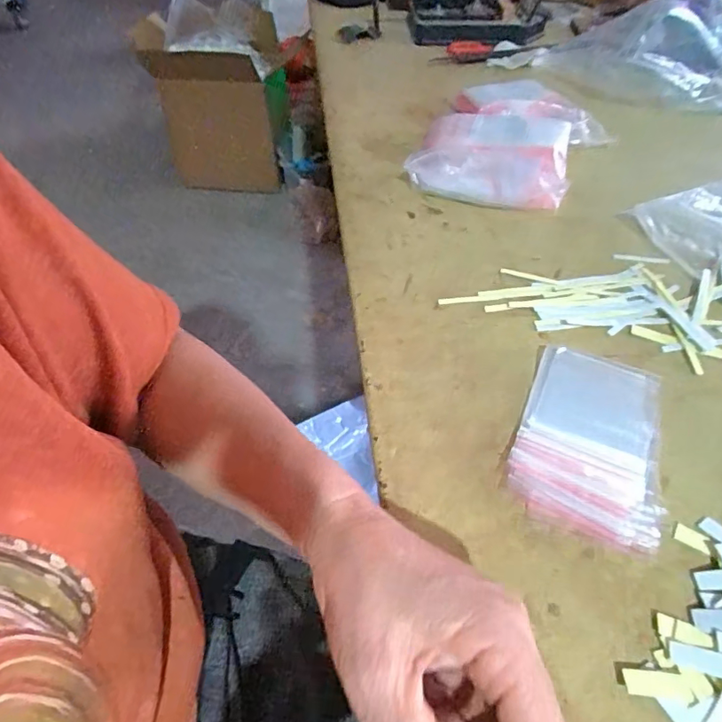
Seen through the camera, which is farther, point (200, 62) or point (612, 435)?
point (200, 62)

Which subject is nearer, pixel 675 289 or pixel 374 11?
pixel 675 289

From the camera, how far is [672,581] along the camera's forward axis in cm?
26.3

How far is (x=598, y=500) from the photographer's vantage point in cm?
28.7

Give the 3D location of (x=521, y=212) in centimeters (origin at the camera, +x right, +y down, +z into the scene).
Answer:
(16.2, -15.0, 50.8)

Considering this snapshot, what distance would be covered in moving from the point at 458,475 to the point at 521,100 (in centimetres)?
50.5

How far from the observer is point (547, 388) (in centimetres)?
34.6

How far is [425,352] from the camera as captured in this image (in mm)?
379

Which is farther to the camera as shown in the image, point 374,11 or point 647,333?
point 374,11

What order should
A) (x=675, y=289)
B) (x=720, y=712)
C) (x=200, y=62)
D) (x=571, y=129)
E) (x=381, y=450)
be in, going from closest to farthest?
(x=720, y=712)
(x=381, y=450)
(x=675, y=289)
(x=571, y=129)
(x=200, y=62)

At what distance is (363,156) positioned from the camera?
1.998 feet

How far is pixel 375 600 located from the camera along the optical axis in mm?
182

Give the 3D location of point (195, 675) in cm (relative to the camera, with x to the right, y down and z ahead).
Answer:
(-10.0, 19.1, 30.5)

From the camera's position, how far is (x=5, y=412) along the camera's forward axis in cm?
20.2

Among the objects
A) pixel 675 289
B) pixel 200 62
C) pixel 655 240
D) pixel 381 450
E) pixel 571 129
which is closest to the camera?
pixel 381 450

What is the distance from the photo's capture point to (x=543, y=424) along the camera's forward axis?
326 millimetres

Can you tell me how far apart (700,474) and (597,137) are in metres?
0.447

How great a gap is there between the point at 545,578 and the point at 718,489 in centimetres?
12.6

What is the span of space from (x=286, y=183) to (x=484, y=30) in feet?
3.318

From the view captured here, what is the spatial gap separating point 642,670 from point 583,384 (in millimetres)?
173

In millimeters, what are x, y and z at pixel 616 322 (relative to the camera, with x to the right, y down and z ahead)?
(199, -30, 391)

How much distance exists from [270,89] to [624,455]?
1692mm

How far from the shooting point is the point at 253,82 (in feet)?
5.274
